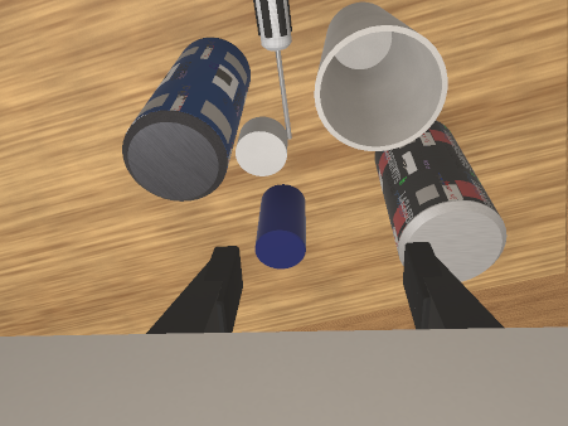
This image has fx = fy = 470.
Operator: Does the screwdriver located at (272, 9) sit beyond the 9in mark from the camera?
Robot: Yes.
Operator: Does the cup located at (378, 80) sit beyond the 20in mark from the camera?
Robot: No.
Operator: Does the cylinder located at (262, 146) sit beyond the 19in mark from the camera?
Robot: No.
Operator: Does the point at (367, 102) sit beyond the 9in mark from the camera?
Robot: Yes.
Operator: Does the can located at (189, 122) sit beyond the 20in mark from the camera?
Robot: No.
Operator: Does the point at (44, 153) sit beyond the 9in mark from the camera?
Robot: Yes.
